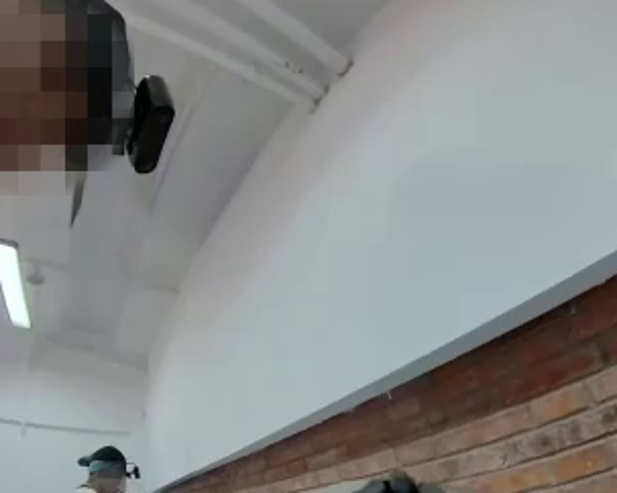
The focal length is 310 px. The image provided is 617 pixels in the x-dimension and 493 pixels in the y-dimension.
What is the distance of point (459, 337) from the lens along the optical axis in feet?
1.55

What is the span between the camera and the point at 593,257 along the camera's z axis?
0.33m

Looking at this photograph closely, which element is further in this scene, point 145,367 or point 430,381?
point 145,367

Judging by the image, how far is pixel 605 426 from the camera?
289mm

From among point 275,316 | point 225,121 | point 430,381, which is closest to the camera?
point 430,381

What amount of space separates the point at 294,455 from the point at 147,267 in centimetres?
220.6

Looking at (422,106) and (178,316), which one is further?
(178,316)

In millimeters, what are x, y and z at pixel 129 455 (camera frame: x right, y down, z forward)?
(-2098, 2060, 2843)

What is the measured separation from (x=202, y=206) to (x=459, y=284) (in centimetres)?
206.1

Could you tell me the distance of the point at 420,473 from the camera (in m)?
0.54

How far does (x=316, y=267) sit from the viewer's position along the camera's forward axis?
950 millimetres

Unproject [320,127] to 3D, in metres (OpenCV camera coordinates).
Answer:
(0.037, -0.500, 1.344)

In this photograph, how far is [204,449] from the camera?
135.1 centimetres

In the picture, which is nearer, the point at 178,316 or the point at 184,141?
the point at 184,141

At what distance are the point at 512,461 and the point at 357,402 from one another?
39.6 cm

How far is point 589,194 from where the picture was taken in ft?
1.20

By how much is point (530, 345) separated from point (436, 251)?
0.26 meters

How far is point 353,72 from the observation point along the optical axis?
52.15 inches

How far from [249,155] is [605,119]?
6.149 ft

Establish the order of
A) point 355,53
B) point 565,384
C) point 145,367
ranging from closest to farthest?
point 565,384 < point 355,53 < point 145,367

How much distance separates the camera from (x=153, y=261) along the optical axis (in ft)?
8.59

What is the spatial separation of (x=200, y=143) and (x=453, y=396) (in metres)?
1.93

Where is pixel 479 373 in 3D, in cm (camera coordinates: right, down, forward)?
(34.2, 25.1, 52.6)
